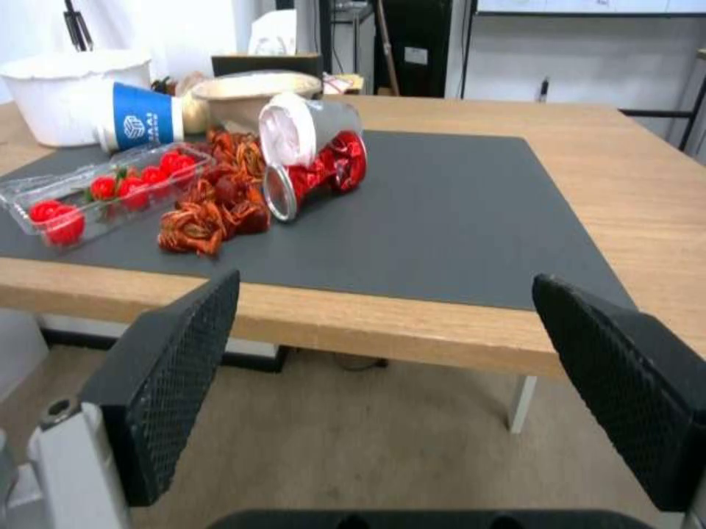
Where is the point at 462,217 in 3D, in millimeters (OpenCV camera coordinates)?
(115, -40, 383)

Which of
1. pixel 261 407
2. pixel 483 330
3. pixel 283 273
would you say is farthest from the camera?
pixel 261 407

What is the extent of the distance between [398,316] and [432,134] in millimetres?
396

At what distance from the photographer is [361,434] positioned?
1074 millimetres

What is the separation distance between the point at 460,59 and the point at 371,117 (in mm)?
2258

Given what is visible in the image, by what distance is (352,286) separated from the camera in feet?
0.987

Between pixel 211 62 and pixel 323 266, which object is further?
pixel 211 62

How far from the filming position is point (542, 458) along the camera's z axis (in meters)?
1.014

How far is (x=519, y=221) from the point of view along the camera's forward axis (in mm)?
370

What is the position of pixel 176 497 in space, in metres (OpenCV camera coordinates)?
(-0.473, 0.458, 0.935)

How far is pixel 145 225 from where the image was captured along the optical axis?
0.391m

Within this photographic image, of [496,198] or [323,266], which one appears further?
[496,198]

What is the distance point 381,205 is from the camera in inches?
16.04

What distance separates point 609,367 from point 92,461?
0.109 metres

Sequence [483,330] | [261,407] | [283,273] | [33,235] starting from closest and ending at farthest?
1. [483,330]
2. [283,273]
3. [33,235]
4. [261,407]

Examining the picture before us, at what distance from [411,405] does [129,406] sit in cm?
114.7

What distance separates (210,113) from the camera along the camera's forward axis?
24.23 inches

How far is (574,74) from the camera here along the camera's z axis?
8.498 feet

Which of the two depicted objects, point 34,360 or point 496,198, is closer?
point 496,198

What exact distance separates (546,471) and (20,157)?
126.9cm

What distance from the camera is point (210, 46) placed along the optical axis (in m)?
0.798

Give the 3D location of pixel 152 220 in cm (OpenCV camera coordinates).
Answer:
(-22.9, -3.9, 40.0)

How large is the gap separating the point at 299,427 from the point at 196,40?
82.6cm
